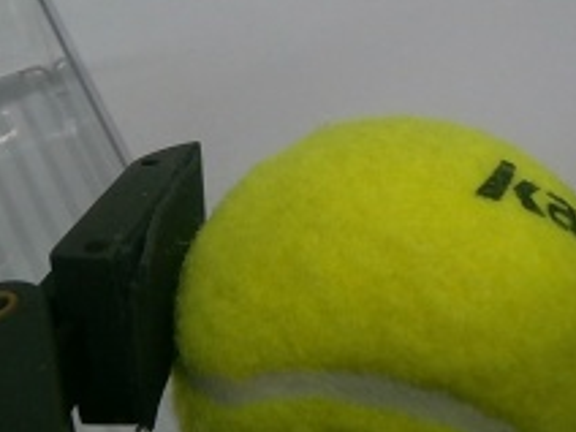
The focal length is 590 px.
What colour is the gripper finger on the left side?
Very dark, nearly black
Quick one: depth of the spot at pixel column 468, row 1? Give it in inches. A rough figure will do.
12 inches
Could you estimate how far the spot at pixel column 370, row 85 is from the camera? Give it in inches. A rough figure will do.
11 inches
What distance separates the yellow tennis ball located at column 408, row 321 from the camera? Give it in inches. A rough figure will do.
2 inches
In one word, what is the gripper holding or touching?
Ball
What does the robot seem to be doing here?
Grasping or handling an object
